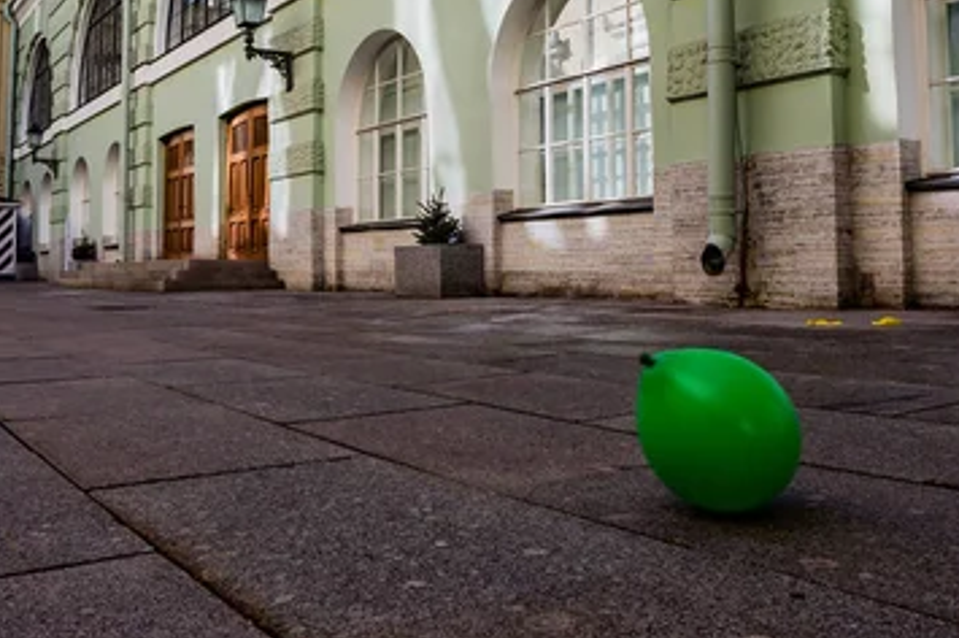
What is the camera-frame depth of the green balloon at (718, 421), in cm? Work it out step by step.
Edges: (635, 430), (800, 430)
Real size across the view ≈ 28.4 cm
Size in pixels = 800 − 635 = 165 px
Focal length ≈ 940 px
Distance from the camera = focal length × real size ÷ size in pixels = 940 × 28.4 ÷ 165 = 161.8 cm
